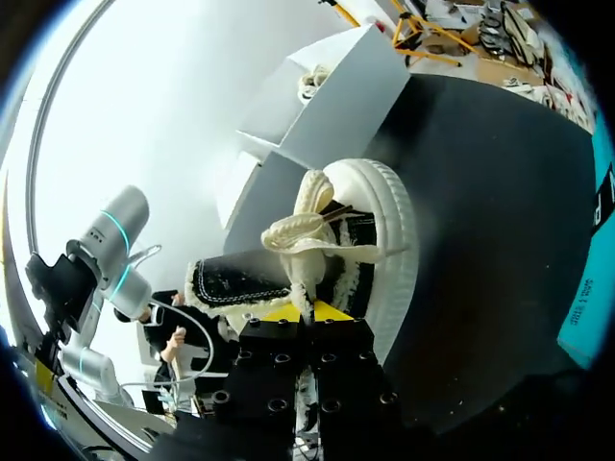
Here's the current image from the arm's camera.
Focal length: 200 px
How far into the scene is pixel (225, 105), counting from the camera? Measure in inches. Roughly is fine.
About 43 inches from the camera.
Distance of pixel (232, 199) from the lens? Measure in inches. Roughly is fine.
Its depth is about 47 inches.
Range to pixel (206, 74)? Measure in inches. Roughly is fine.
I'd say 36 inches.
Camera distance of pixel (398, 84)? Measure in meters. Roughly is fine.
Maybe 0.28 meters.
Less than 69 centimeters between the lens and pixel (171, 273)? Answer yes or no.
No
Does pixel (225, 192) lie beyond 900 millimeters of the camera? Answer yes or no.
Yes
